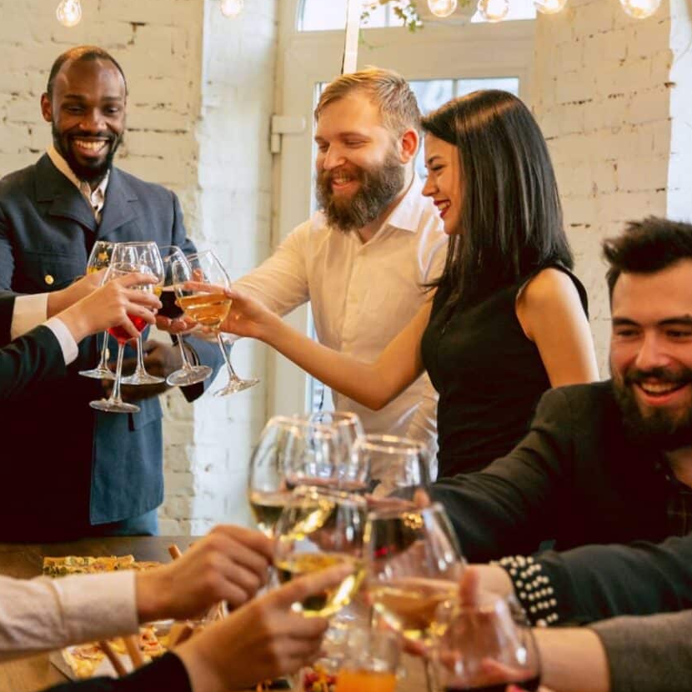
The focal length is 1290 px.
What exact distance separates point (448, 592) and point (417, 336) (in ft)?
5.43

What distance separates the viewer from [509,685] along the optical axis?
1.15 meters

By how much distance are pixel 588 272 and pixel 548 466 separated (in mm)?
1927

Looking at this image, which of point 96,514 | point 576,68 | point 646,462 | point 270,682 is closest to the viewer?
point 270,682

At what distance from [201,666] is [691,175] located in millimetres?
2847

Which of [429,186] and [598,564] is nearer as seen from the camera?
[598,564]

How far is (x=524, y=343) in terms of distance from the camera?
101 inches

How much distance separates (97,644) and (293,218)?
3.35m

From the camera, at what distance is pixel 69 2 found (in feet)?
12.3

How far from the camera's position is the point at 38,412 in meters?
3.22

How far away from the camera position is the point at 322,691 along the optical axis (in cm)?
159

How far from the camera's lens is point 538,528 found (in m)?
2.20

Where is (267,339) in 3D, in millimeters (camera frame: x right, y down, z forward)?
(-189, -15, 3087)

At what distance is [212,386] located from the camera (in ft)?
15.9

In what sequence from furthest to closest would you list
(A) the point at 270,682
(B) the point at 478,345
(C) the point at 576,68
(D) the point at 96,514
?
(C) the point at 576,68, (D) the point at 96,514, (B) the point at 478,345, (A) the point at 270,682

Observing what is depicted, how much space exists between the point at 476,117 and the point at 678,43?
1.32 meters

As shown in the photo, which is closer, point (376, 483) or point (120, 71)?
point (376, 483)

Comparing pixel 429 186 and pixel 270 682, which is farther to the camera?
pixel 429 186

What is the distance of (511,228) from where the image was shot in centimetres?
265

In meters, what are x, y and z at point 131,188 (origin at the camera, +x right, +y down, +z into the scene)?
(-0.60, -0.44, 3.62)

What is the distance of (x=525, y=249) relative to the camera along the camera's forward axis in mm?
2657

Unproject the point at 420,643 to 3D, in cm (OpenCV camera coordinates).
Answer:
(8, 30, 129)

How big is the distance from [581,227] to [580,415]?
1945 mm
